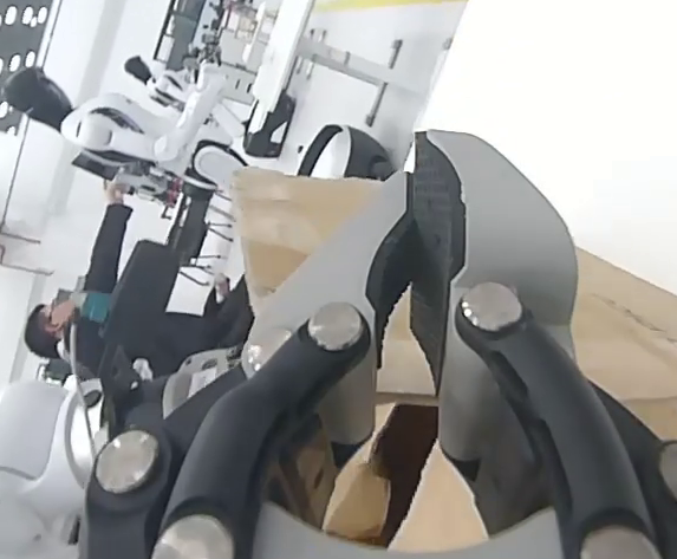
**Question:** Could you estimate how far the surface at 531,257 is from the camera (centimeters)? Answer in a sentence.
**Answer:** The surface at 531,257 is at a depth of 9.0 cm.

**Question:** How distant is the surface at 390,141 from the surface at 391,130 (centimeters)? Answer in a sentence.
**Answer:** As the crow flies, the surface at 391,130 to the surface at 390,141 is 7.1 cm.

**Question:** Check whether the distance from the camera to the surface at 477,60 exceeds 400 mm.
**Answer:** Yes.

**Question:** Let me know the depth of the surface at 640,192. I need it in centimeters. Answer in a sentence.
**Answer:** In camera coordinates, the surface at 640,192 has a depth of 37.2 cm.

